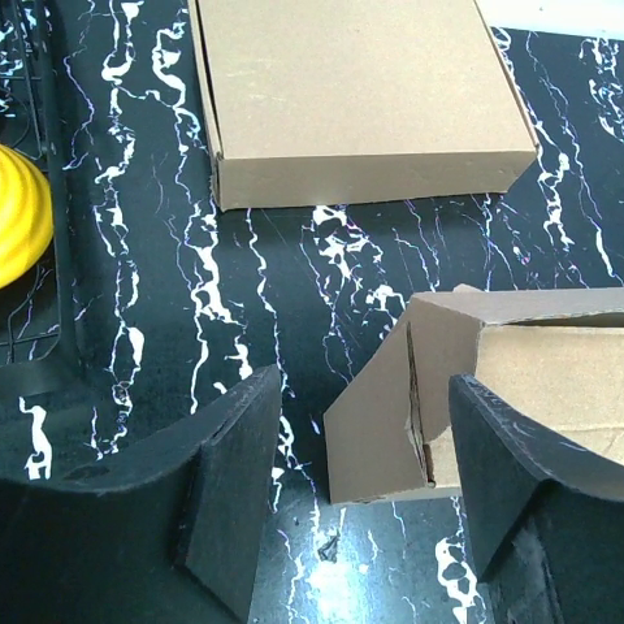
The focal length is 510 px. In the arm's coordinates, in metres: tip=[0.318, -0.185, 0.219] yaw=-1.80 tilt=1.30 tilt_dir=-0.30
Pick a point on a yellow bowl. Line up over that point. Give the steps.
Yellow bowl: at (4, 208)
Spot straight below the gripper: (290, 471)
Offset right in the image ~ -0.185 m
Offset up in the image ~ 0.133 m
Image right, in the arm's axes = (cos(yaw), sin(yaw)) = (cos(-1.80), sin(-1.80)) = (-0.227, -0.974)
Image up, in the arm's axes = (-sin(yaw), cos(yaw)) = (0.974, -0.227)
Move = offset right * image right + offset up * image up = -0.185 * (-0.227, -0.974) + 0.133 * (0.974, -0.227) = (0.172, 0.150) m
Target = tip + move = (0.318, -0.185) + (0.172, 0.150) = (0.490, -0.035) m
Distance to move = sqrt(0.172**2 + 0.150**2) = 0.228 m
Already lined up (within 0.02 m)? 0.228 >= 0.02, so no
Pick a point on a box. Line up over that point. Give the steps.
Box: at (339, 100)
Spot straight below the gripper: (290, 471)
Offset right in the image ~ 0.009 m
Offset up in the image ~ 0.263 m
Image right, in the arm's axes = (cos(yaw), sin(yaw)) = (cos(-1.80), sin(-1.80)) = (-0.227, -0.974)
Image up, in the arm's axes = (-sin(yaw), cos(yaw)) = (0.974, -0.227)
Move = offset right * image right + offset up * image up = 0.009 * (-0.227, -0.974) + 0.263 * (0.974, -0.227) = (0.254, -0.068) m
Target = tip + move = (0.318, -0.185) + (0.254, -0.068) = (0.572, -0.253) m
Distance to move = sqrt(0.254**2 + (-0.068)**2) = 0.263 m
Already lined up (within 0.02 m)? 0.263 >= 0.02, so no
